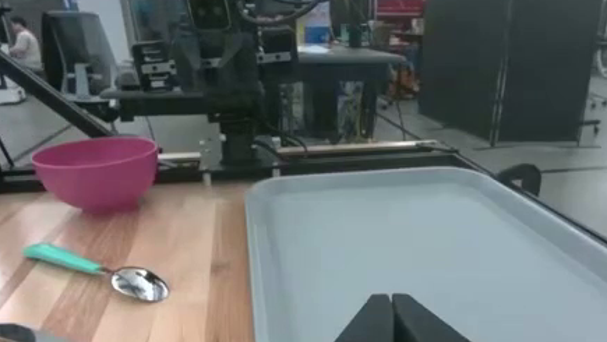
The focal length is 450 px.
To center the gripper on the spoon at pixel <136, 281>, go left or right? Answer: left
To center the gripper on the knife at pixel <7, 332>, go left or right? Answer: left
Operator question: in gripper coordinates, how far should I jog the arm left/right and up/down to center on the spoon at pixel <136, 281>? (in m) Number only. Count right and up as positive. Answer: [-0.204, -0.132]
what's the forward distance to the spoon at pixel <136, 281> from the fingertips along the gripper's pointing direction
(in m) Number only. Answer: 0.278
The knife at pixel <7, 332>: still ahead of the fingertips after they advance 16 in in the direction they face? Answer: No.
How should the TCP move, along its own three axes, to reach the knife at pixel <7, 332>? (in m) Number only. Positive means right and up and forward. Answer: [-0.279, -0.143, 0.210]
